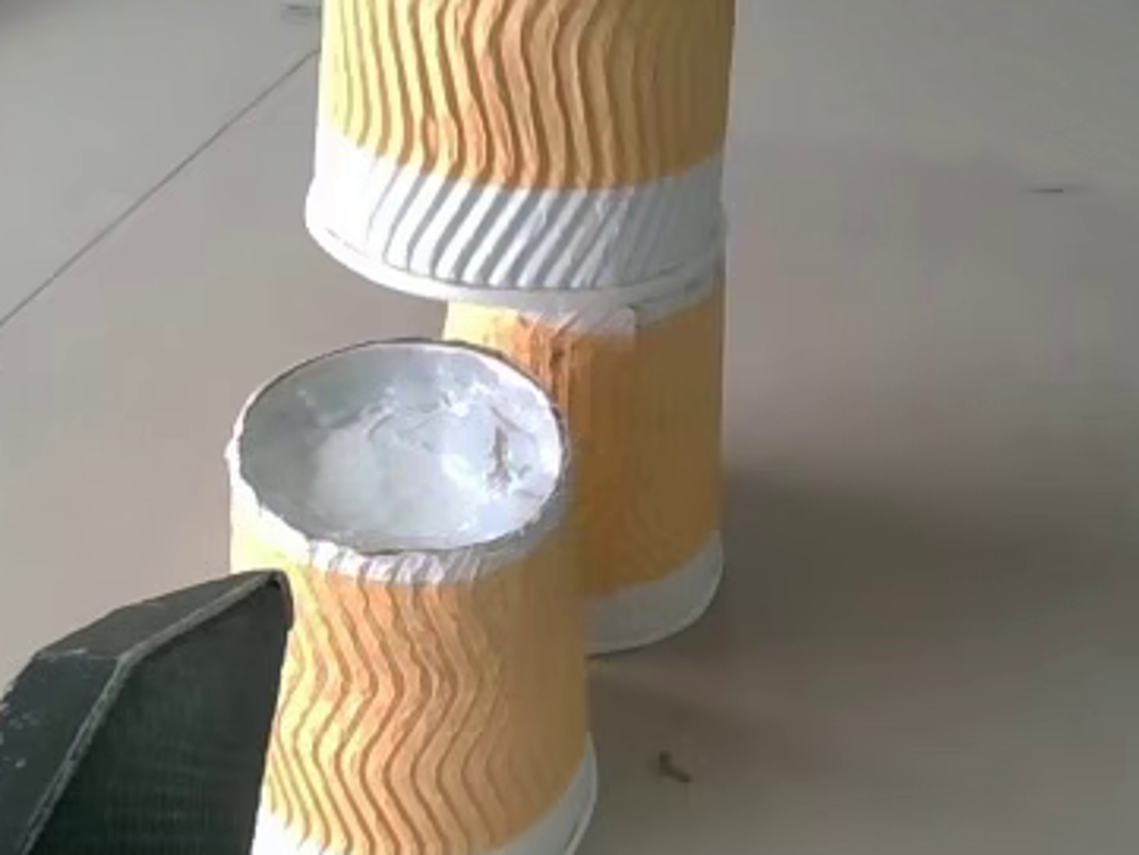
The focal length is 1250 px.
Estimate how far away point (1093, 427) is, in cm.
33.2
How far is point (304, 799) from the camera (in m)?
0.197
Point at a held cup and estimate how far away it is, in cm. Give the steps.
Position in the image: (519, 55)
Edge pixels: (327, 25), (730, 48)
Apparent span = √((730 - 327)² + (48 - 25)²) = 404 px
True span ≈ 6.4 cm
Depth = focal length · true span / apparent span = 1250 · 6.4 / 404 = 19.8 cm
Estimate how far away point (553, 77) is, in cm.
18.4
